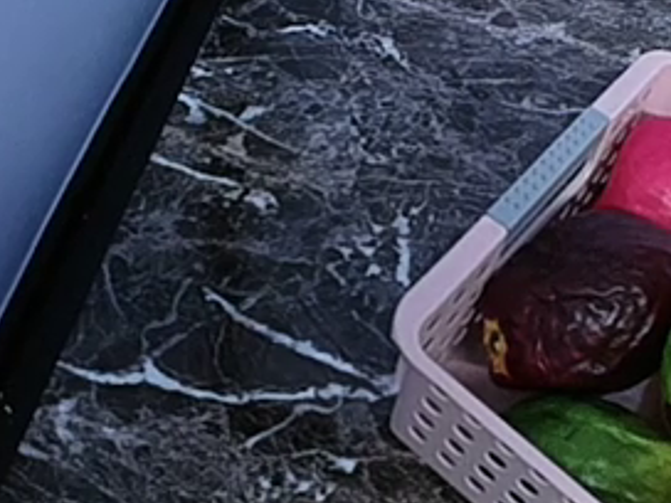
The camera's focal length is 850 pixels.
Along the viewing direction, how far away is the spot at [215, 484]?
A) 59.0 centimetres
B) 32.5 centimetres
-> B)
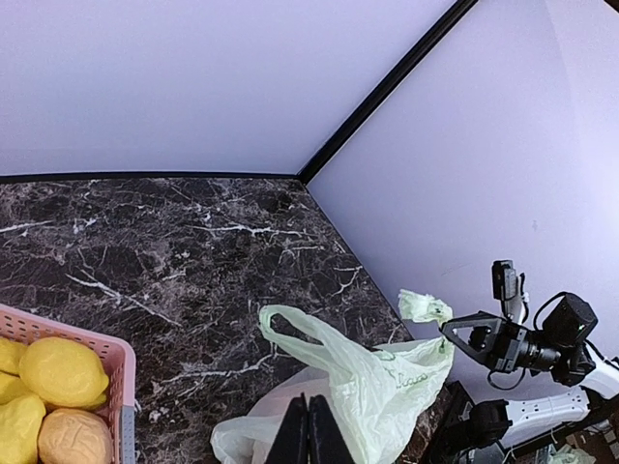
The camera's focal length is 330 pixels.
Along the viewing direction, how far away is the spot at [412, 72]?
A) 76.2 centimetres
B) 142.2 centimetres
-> A)
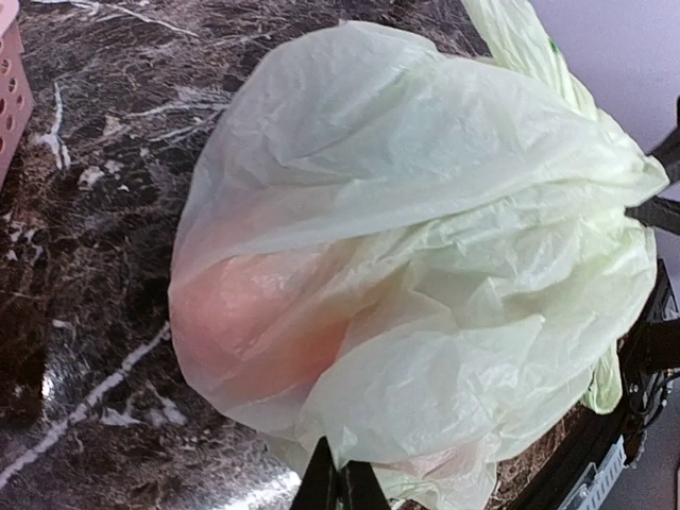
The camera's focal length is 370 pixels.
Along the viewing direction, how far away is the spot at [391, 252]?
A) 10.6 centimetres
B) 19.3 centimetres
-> A)
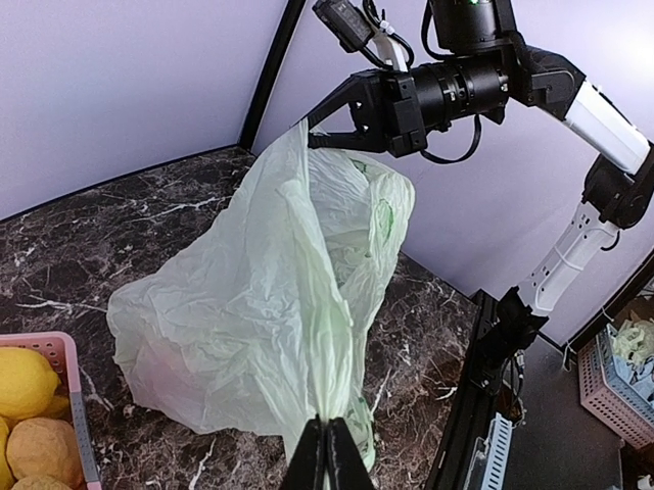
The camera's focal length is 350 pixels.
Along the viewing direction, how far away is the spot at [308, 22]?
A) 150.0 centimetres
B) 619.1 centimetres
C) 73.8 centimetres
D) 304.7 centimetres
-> C)
